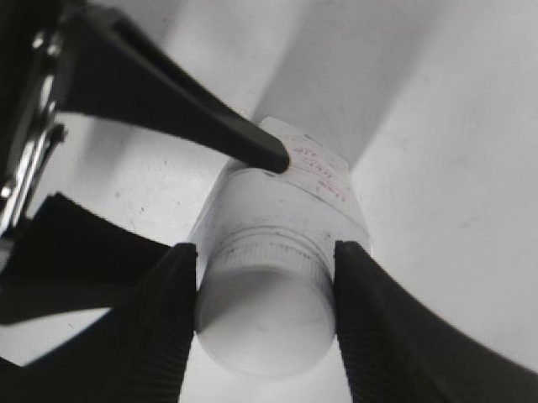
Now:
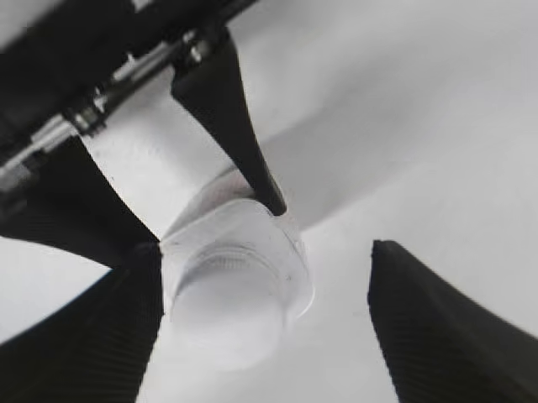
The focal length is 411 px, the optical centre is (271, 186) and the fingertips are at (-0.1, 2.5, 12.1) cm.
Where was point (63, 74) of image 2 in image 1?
out of view
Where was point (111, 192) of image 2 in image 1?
[115, 231]
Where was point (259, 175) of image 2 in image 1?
[233, 142]
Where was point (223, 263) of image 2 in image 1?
[234, 258]
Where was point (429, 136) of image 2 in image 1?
out of view
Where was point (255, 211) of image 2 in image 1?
[253, 180]
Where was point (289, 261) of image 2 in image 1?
[317, 216]
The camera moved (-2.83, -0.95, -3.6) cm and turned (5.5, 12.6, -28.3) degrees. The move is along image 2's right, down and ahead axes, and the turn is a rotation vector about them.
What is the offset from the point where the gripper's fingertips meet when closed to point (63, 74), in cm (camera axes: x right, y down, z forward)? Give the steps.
Match in image 1: out of view, so can't triangulate
Estimated depth ≈ 10.8 cm
Right of the camera = (x - centre x) * depth / focal length = (63 - 271) * 10.8 / 411 = -5.5 cm
Down from the camera = (y - centre y) * depth / focal length = (74 - 186) * 10.8 / 411 = -2.9 cm
From the fingertips = (right, down, depth) - fingertips = (-5.5, -2.9, 10.8) - (-0.1, 2.5, 12.1) = (-5.4, -5.4, -1.3) cm
Between the fingers? no
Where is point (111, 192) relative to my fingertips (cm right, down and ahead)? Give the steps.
Match in image 1: (115, 231)
Lens distortion: small
With the camera's turn undone = (115, 231) rotated by (-5.5, -12.6, 28.3) degrees = (-11, 164)
Disparity in x = -11 - 111 = -122 px
Pixels from centre = -11 - 271 = -282 px
Depth = (focal length * move right - pixels from centre * move ahead) / disparity = (411 * (-2.83) - (-282) * (-3.6)) / (-122) = (-1163.13 - 1015.2) / (-122) = -2178.33 / (-122) = 17.9 cm
Right of the camera = (x - centre x) * depth / focal length = (111 - 271) * 17.9 / 411 = -7.0 cm
Down from the camera = (y - centre y) * depth / focal length = (192 - 186) * 17.9 / 411 = 0.3 cm
From the fingertips = (right, down, depth) - fingertips = (-7.0, 0.3, 17.9) - (-0.1, 2.5, 12.1) = (-6.9, -2.2, 5.8) cm
Between the fingers? no
